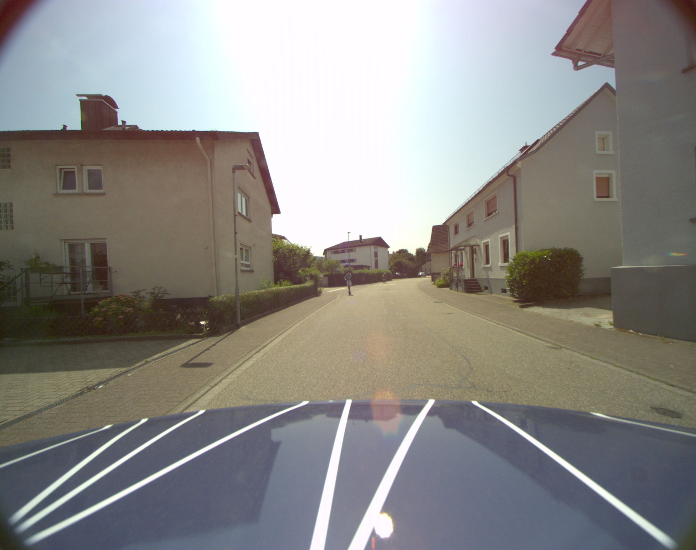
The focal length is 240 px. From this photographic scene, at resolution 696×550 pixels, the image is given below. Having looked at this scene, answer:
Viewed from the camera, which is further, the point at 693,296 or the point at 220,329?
the point at 220,329

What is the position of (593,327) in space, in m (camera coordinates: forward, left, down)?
(6.23, -6.23, 1.26)

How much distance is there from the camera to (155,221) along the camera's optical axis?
9156mm

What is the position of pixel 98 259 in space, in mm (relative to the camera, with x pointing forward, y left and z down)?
(11366, 11653, -839)

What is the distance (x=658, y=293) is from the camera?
4.85 m

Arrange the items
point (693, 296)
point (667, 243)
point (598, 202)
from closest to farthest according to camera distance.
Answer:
point (693, 296)
point (667, 243)
point (598, 202)

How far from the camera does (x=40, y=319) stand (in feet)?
22.6

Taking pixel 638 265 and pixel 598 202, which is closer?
pixel 638 265

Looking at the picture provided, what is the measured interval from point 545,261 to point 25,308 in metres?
18.2

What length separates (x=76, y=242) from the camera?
8980 millimetres

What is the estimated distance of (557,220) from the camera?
10866 millimetres

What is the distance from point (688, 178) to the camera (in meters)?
4.48

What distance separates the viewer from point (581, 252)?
1104 centimetres

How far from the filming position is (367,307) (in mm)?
12002

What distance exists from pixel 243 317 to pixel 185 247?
3.96 meters

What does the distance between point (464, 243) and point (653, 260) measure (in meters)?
11.3

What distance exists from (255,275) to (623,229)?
14.2 meters

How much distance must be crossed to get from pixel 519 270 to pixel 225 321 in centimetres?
1058

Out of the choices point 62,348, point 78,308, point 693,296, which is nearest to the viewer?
point 693,296

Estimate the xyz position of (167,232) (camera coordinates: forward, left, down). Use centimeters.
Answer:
(921, 686, -170)

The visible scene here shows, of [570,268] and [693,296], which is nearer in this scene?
[693,296]

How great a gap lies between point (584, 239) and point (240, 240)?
15.9m

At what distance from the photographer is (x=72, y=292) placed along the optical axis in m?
9.36
